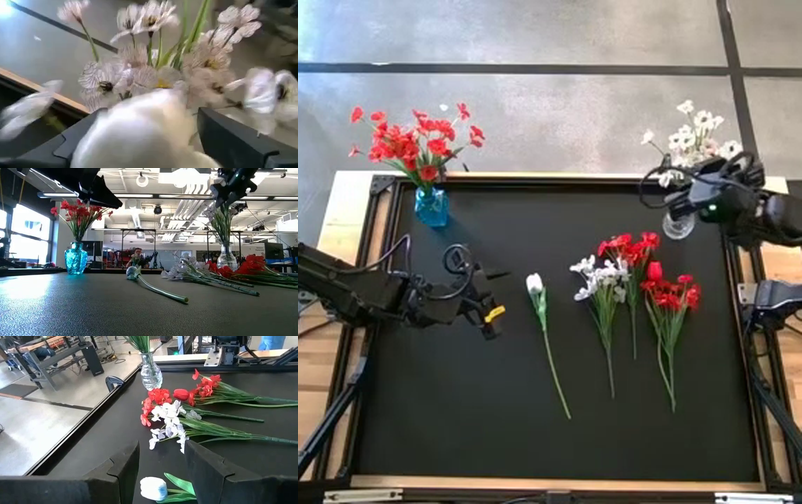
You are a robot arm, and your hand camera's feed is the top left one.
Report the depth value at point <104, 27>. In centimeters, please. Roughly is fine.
214
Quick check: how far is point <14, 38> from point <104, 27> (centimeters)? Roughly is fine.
85
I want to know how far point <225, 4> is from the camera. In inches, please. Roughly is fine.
152
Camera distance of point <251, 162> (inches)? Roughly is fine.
3
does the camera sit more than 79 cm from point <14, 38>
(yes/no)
Yes
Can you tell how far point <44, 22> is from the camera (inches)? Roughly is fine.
74
